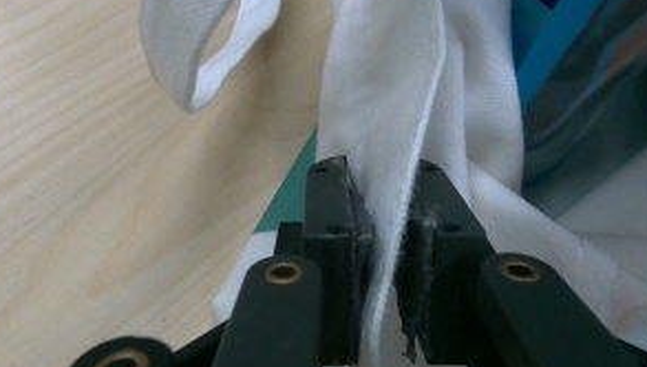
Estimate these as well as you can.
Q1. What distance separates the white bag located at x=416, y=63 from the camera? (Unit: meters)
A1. 0.088m

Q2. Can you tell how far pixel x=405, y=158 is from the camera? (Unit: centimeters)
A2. 8.5cm

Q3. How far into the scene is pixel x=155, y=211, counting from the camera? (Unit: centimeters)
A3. 16.6cm

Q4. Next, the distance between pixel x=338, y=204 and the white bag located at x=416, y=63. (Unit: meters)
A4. 0.030m

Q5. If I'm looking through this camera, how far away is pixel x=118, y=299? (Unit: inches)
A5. 5.9in

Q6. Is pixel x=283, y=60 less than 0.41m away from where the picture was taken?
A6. yep

